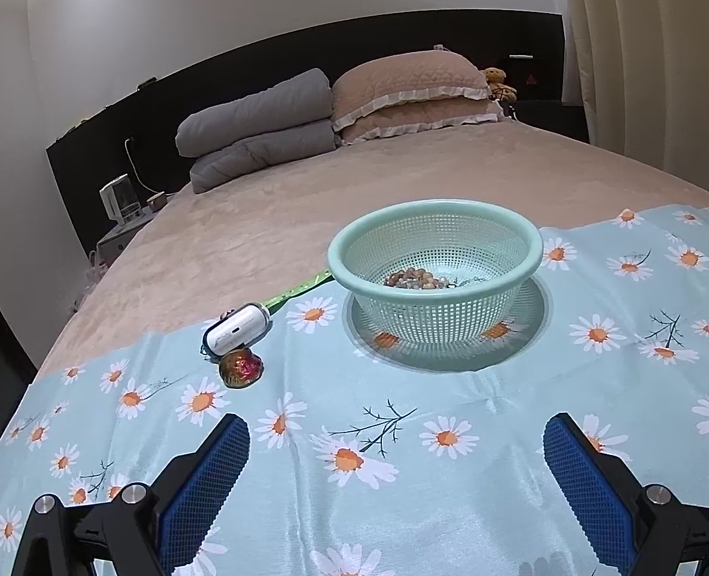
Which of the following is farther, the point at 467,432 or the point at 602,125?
the point at 602,125

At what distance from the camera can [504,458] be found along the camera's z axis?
220 millimetres

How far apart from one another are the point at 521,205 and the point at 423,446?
0.461 metres

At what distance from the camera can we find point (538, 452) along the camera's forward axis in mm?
215

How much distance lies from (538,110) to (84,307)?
1.938 metres

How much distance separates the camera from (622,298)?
31.7 cm

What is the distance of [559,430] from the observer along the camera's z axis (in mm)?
92

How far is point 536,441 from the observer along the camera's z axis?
224 millimetres

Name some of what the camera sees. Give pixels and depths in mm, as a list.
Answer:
- mint-green basket (435, 277): 427 mm
- pale blue cloth (396, 498): 214 mm
- bed (301, 212): 742 mm
- green strap (301, 288): 459 mm
- small white case (236, 330): 395 mm

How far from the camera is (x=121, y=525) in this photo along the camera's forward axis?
55 mm

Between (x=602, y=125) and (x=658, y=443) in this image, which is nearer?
(x=658, y=443)

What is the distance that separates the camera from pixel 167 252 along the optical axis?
79.6 centimetres

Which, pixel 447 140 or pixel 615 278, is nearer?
pixel 615 278

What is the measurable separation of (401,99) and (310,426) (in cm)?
136.1

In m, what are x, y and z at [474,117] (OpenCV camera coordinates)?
(0.463, -0.696, 1.313)

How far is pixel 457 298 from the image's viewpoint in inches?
10.50

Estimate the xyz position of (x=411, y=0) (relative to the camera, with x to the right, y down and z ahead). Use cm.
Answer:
(23.6, -148.4, 144.5)

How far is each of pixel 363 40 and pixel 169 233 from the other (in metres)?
1.301
